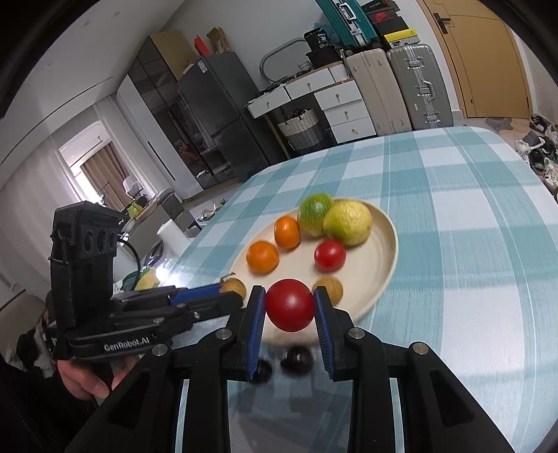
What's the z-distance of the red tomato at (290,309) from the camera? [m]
0.115 metres
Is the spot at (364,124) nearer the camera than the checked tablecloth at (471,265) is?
no
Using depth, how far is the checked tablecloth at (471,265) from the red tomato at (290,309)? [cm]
17.3 centimetres
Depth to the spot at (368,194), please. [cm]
30.1 centimetres
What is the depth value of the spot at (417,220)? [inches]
8.6 inches
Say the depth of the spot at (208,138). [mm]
2261 millimetres
